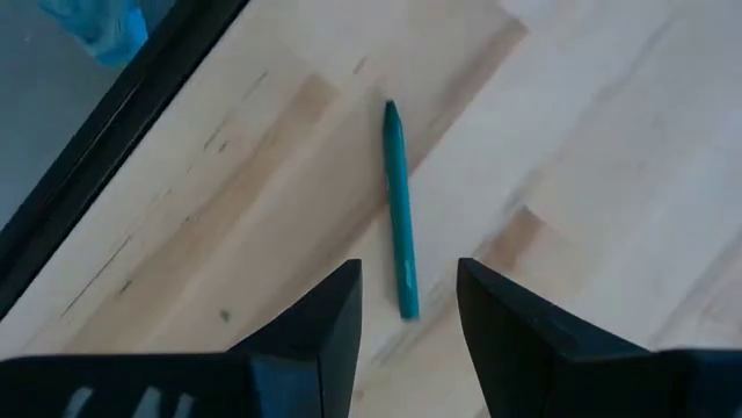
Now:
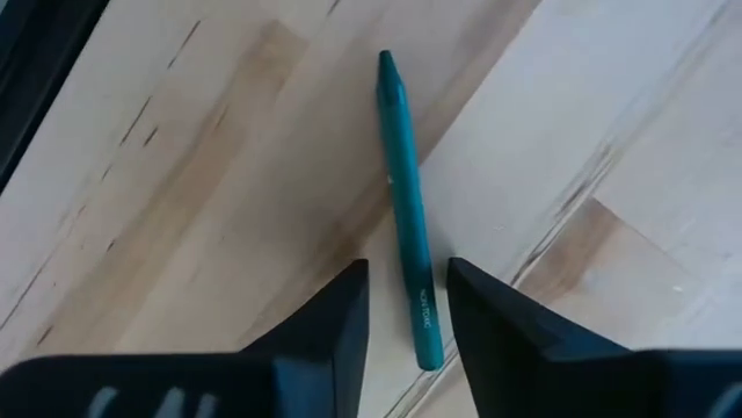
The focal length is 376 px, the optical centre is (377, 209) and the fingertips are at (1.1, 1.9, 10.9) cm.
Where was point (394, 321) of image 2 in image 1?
[384, 286]
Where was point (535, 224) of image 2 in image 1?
[486, 222]
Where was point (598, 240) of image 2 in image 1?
[528, 236]
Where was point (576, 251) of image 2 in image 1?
[514, 241]
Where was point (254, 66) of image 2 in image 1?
[300, 103]
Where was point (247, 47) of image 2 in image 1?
[296, 91]
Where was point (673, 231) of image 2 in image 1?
[576, 231]
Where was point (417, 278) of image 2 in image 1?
[403, 253]
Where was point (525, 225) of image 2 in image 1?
[480, 222]
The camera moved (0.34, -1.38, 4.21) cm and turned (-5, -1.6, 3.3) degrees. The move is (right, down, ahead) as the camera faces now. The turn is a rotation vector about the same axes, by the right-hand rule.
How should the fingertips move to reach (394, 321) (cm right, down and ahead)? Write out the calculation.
In image 1: (384, 286)
Lens distortion: small
With the camera's turn undone = (384, 286) rotated by (5, 1.6, -3.3) degrees = (398, 252)
Parallax in y = 252 − 321 = -69 px
Pixels from centre = 252 − 209 = 43 px
Depth = (focal length × move down − pixels from centre × move ahead) ÷ parallax = (376 × (-1.38) − 43 × 4.21) ÷ (-69) = (-518.88 − 181.03) ÷ (-69) = -699.91 ÷ (-69) = 10.1 cm
Right of the camera = (x − centre x) × depth ÷ focal length = (394 − 377) × 10.1 ÷ 376 = 0.5 cm
Down from the camera = (y − centre y) × depth ÷ focal length = (321 − 209) × 10.1 ÷ 376 = 3.0 cm
Offset = (right, down, depth) − fingertips = (0.5, 3.0, 10.1) − (1.1, 1.9, 10.9) = (-0.6, 1.1, -0.8) cm
Between the fingers? yes
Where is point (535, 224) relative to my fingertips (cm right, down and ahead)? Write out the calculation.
In image 1: (486, 222)
Lens distortion: small
With the camera's turn undone = (486, 222) rotated by (5, 1.6, -3.3) degrees = (497, 182)
Parallax in y = 182 − 224 = -42 px
Pixels from centre = 182 − 209 = -27 px
Depth = (focal length × move down − pixels from centre × move ahead) ÷ parallax = (376 × (-1.38) − (-27) × 4.21) ÷ (-42) = (-518.88 − (-113.67)) ÷ (-42) = -405.21 ÷ (-42) = 9.6 cm
Right of the camera = (x − centre x) × depth ÷ focal length = (535 − 377) × 9.6 ÷ 376 = 4.0 cm
Down from the camera = (y − centre y) × depth ÷ focal length = (224 − 209) × 9.6 ÷ 376 = 0.4 cm
Offset = (right, down, depth) − fingertips = (4.0, 0.4, 9.6) − (1.1, 1.9, 10.9) = (2.9, -1.5, -1.3) cm
Between the fingers? no
